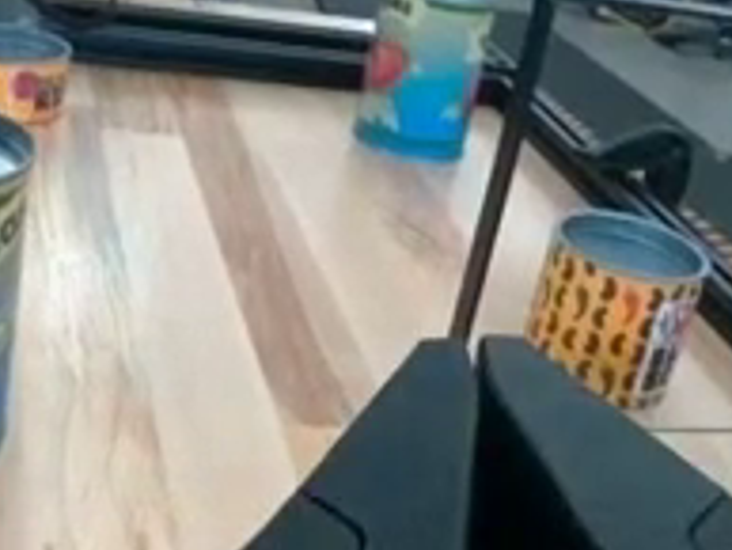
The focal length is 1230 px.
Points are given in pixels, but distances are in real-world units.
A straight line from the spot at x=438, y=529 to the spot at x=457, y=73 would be 0.631 m long.
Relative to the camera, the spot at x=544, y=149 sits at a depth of 0.761 m.
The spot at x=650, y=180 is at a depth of 0.708 m.
